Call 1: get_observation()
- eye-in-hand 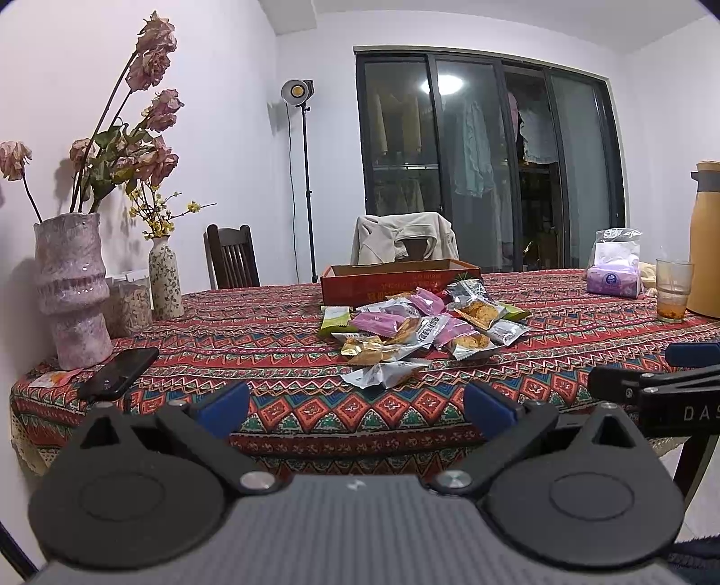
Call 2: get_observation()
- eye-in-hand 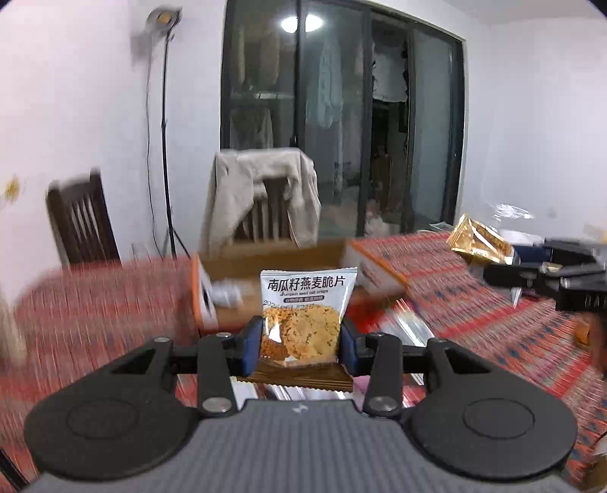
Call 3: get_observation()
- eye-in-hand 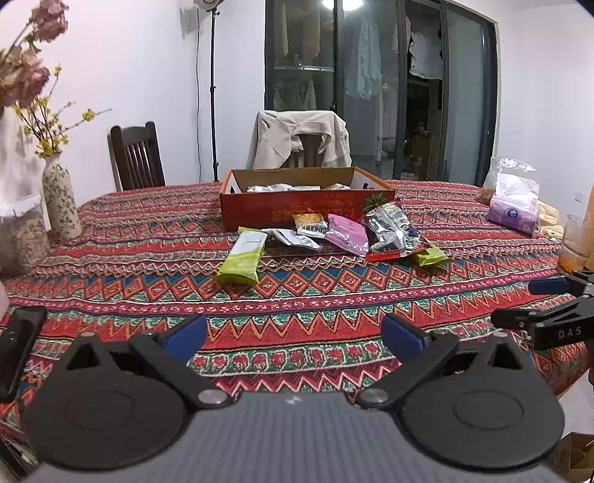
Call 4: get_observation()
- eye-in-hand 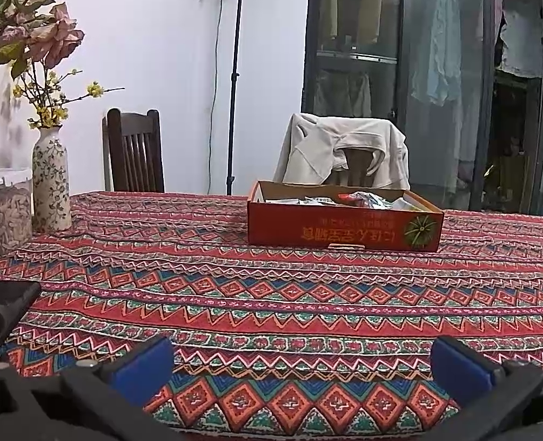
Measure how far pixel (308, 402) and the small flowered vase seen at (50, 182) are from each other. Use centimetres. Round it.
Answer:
59
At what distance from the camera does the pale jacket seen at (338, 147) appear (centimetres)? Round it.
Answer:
160
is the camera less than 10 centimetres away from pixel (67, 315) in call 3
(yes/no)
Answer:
No.
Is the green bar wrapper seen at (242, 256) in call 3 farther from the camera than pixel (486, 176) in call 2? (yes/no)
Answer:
No.
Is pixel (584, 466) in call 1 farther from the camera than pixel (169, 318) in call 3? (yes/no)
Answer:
No.
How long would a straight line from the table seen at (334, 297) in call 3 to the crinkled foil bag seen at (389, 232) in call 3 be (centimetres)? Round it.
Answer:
14
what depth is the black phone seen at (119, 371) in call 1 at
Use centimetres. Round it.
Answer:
36
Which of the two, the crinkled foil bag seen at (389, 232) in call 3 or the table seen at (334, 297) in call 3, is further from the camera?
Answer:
crinkled foil bag
